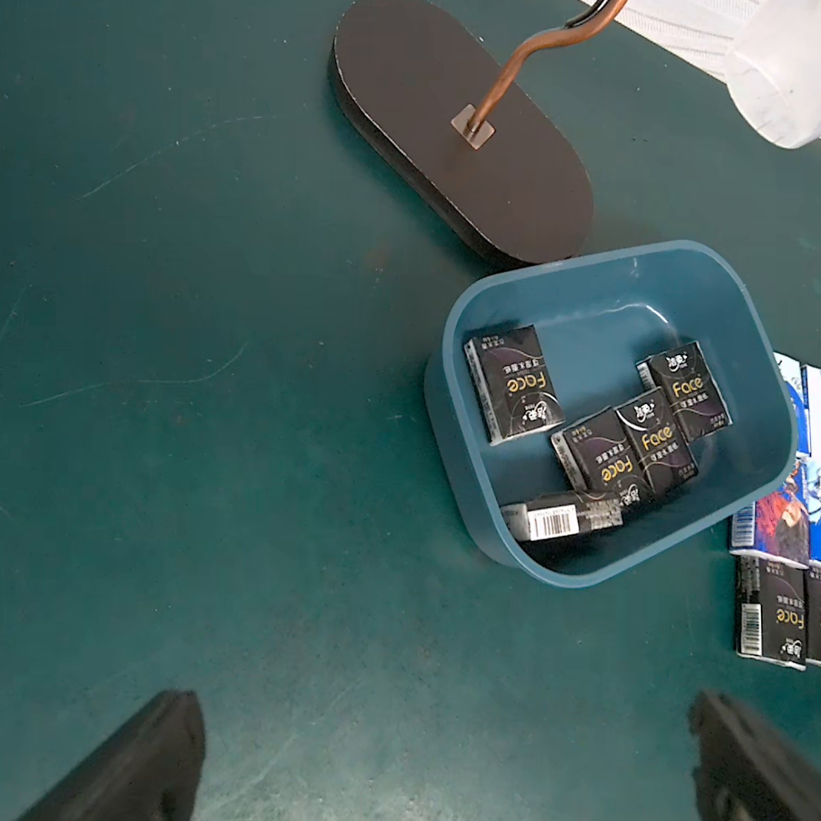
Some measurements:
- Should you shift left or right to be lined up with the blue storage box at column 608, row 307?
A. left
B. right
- B
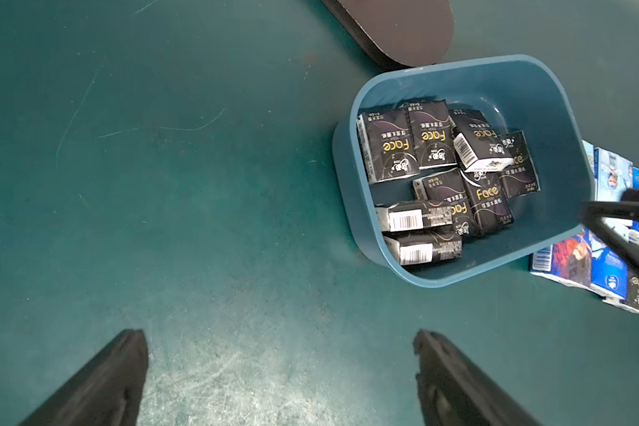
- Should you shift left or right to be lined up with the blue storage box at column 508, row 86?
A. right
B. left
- A
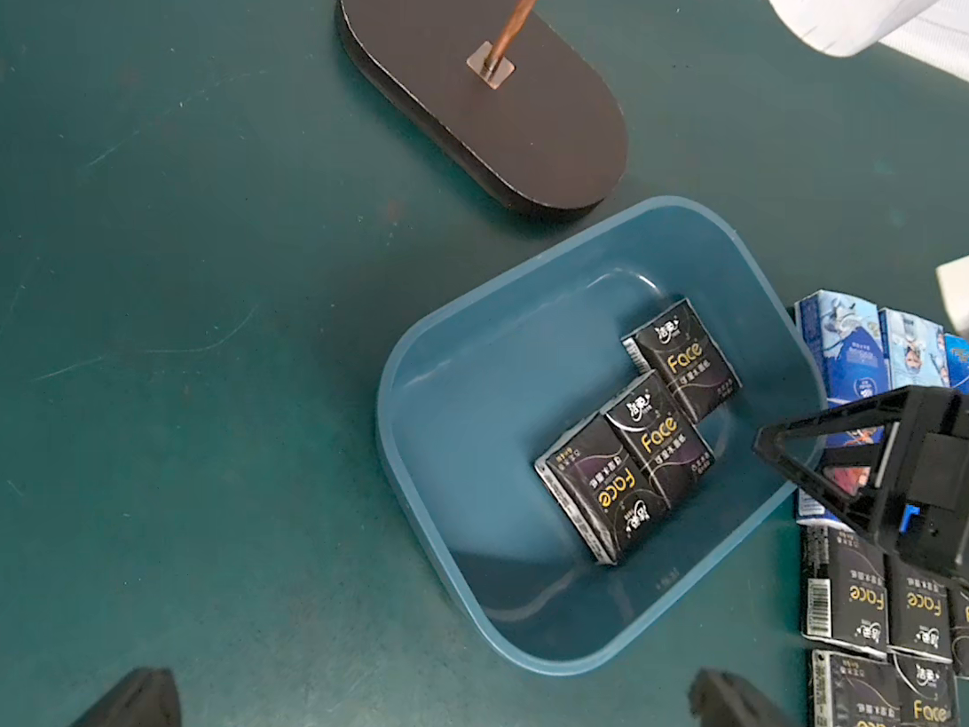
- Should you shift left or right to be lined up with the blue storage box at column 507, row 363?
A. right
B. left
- A
